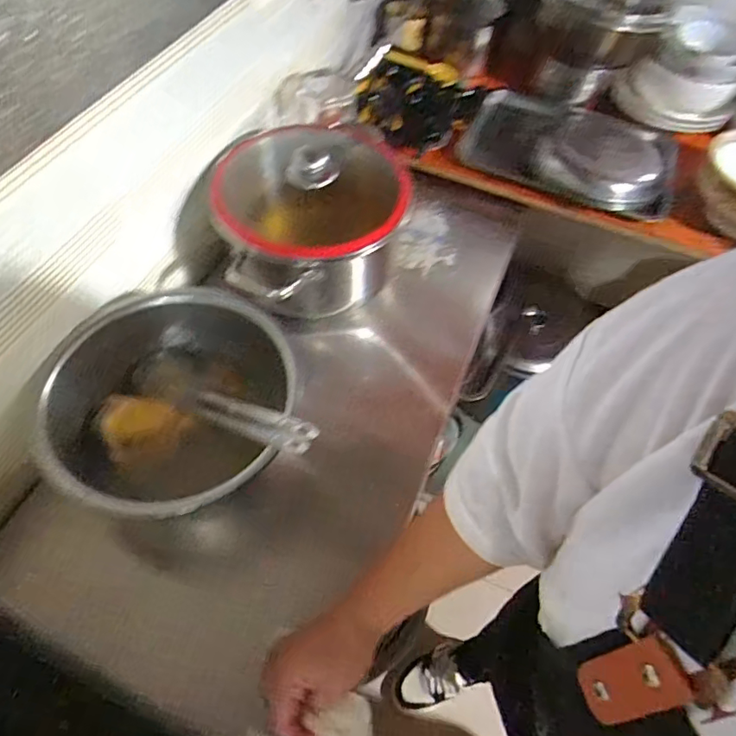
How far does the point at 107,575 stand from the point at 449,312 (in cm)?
56.6

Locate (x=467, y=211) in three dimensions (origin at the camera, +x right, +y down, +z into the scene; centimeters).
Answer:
(16.2, -25.4, 86.2)

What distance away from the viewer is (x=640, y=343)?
0.251 m

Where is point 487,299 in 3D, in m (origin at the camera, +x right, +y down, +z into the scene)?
(0.183, -0.105, 0.814)

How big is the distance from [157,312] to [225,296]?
7.6cm

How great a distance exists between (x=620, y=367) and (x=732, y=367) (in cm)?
6.0

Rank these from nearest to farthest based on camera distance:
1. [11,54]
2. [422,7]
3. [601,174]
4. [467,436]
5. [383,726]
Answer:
[11,54], [601,174], [422,7], [383,726], [467,436]

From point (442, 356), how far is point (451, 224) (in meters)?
0.212

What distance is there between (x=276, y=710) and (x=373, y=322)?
0.510 meters

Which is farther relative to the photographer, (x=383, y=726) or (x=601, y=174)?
(x=383, y=726)

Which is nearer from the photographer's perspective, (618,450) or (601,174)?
(618,450)

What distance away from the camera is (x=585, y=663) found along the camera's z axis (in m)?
0.252

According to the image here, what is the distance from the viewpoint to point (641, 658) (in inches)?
8.91

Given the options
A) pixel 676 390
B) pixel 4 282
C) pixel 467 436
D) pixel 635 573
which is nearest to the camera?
pixel 676 390

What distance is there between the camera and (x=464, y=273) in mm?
801

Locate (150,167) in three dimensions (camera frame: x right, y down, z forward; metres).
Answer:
(-0.269, -0.248, 0.658)

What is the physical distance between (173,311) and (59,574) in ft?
0.995

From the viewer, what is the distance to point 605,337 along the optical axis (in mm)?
283

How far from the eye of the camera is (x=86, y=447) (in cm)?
55.8

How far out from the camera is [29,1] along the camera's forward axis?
40.1 cm

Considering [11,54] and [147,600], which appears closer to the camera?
[11,54]

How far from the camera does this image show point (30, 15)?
40.5cm

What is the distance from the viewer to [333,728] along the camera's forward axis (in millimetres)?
448
